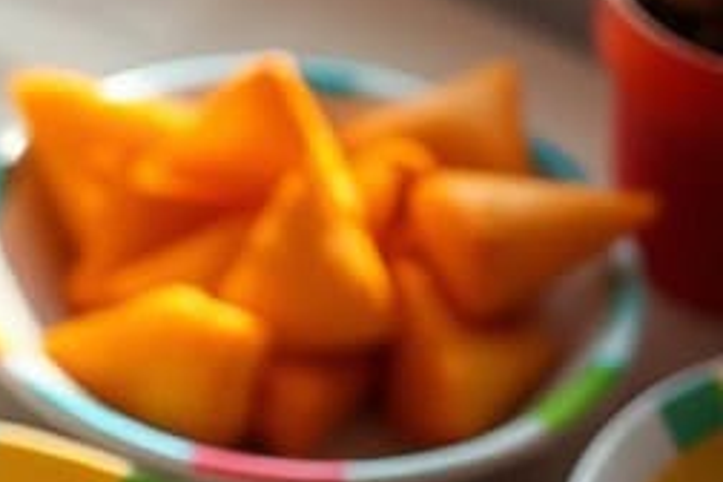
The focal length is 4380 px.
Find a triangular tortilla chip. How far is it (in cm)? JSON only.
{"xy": [512, 233], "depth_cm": 101.3}
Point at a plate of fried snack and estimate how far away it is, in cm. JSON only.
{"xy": [294, 273], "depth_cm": 101.0}
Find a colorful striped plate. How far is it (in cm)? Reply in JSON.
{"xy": [371, 466], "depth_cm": 99.7}
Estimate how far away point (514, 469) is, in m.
1.036
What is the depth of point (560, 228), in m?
1.013
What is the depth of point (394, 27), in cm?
118.2
